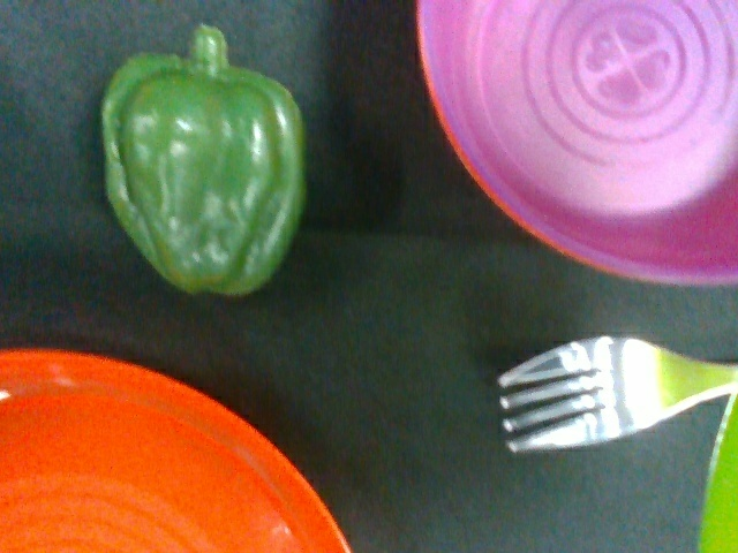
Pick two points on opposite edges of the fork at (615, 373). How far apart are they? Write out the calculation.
Physical size ≈ 2.9 cm
Edge pixels: (608, 336), (627, 436)
Apparent size = √((627 - 608)² + (436 - 336)²) = 102 px
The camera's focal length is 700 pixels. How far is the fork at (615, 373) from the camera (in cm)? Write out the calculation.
Depth = focal length × physical size / apparent size = 700 × 2.9 / 102 = 19.9 cm
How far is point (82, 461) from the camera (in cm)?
20.4
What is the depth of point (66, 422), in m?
0.20
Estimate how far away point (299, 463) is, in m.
0.20
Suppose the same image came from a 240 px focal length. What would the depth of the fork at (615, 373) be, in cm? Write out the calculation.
Depth = focal length × physical size / apparent size = 240 × 2.9 / 102 = 6.8 cm
